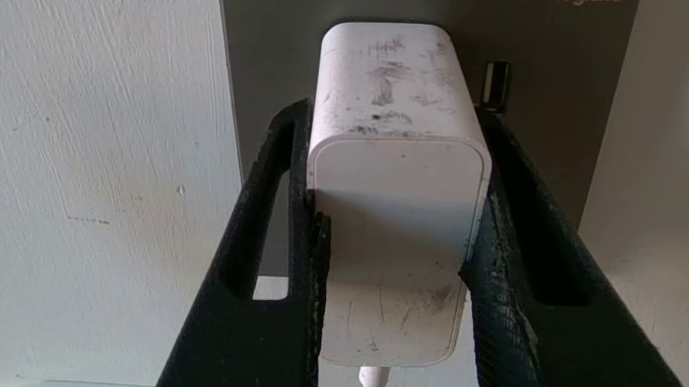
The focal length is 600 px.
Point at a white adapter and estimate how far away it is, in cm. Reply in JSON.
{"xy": [400, 161], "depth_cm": 9.8}
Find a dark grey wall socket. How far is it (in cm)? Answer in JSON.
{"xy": [536, 17], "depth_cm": 12.9}
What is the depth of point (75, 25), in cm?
14.6
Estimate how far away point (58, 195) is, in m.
0.17
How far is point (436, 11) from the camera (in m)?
0.13
